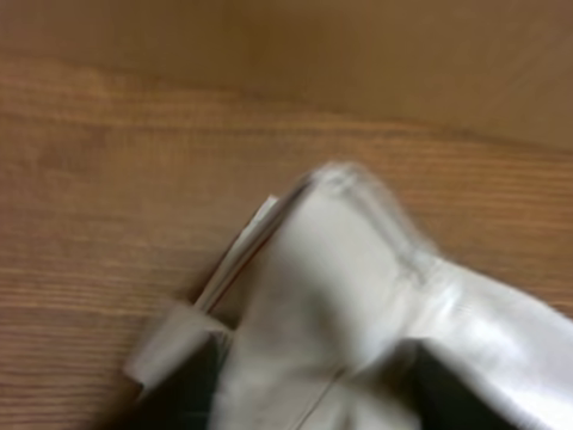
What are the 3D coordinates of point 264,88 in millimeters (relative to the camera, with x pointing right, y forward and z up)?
(-16, 285, 92)

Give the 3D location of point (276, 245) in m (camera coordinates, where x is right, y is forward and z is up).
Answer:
(-0.006, 0.244, -0.019)

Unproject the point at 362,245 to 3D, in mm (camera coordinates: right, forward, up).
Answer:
(51, 256, -20)

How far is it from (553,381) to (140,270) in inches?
10.92

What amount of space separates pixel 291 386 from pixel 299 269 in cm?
6.7

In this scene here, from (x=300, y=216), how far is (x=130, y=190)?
10.9 centimetres

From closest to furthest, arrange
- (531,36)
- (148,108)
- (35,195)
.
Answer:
(531,36) < (35,195) < (148,108)

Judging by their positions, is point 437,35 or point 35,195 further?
point 35,195

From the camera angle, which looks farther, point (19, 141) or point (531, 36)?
point (19, 141)

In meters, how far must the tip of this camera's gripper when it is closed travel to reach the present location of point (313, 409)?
0.139

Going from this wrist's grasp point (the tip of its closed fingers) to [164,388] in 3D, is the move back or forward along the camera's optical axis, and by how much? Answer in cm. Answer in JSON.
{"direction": "back", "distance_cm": 2.8}

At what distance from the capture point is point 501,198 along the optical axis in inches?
11.68

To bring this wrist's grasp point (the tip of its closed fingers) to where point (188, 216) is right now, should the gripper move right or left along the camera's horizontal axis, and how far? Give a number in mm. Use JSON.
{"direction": "left", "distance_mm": 70}

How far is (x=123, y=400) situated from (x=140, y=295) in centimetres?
5.6

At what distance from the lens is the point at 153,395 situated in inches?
2.56

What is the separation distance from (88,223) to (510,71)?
0.279 meters

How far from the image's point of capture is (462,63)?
0.234m

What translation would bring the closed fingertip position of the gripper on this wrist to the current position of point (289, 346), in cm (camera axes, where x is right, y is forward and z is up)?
(-0.5, 13.0, -4.3)

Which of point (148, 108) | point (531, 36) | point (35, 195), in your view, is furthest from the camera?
point (148, 108)

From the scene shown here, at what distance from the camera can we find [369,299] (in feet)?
0.789

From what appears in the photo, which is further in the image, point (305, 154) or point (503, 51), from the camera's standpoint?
point (305, 154)

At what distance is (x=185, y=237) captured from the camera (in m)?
0.249

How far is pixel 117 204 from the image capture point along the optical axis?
0.251m

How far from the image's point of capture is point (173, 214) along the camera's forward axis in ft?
0.833

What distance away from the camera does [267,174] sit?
0.274 metres

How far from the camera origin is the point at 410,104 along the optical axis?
0.916 feet

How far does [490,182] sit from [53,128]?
31.9cm
